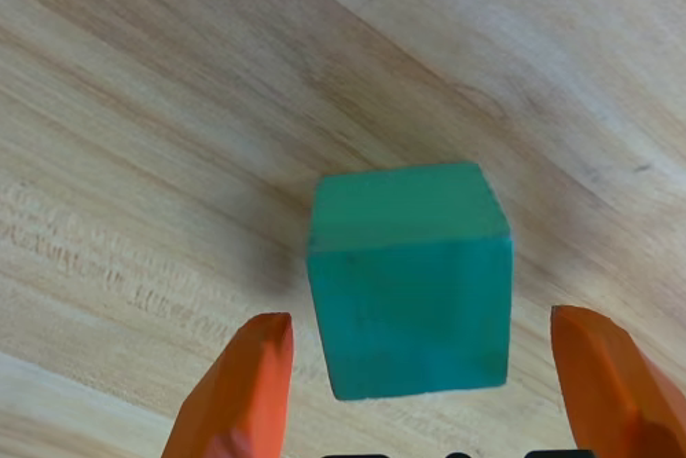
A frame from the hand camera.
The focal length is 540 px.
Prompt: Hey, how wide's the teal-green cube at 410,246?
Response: 4.0 cm

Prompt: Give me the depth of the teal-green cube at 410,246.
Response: 10.4 cm

